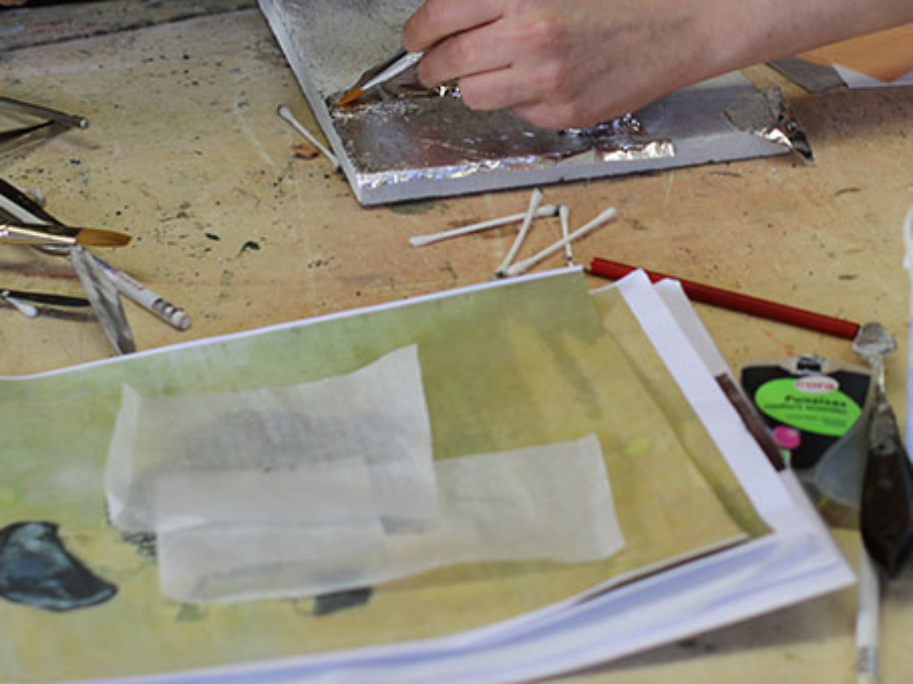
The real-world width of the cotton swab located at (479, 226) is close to 0.5 cm.
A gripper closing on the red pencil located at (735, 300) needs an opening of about 0.8 cm.
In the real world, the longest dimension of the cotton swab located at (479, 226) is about 7.1 cm.
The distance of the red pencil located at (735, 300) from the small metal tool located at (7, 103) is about 40.1 cm.
